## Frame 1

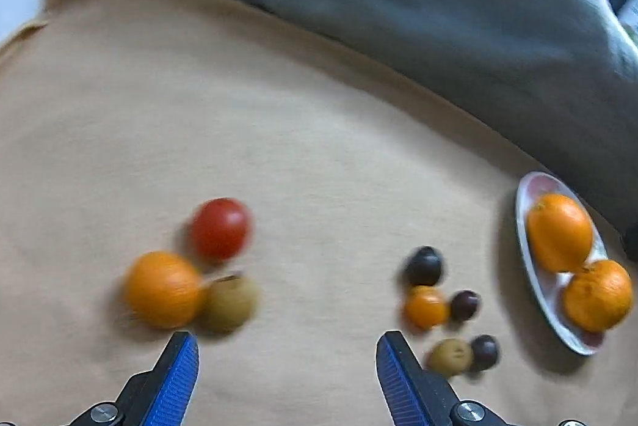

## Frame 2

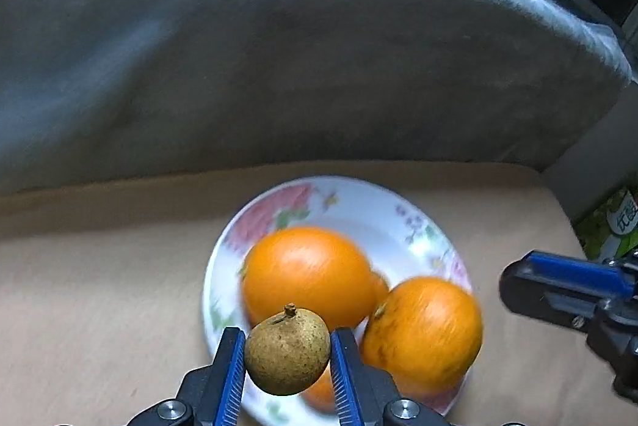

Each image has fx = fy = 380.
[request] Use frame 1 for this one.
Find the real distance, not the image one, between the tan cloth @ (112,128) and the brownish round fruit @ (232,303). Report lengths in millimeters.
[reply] 134 mm
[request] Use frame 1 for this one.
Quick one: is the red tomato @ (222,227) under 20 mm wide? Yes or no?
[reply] No
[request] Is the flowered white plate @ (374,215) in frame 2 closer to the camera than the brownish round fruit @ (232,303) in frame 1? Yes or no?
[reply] No
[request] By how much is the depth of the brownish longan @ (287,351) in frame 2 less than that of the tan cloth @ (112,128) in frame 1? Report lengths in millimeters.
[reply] 100 mm
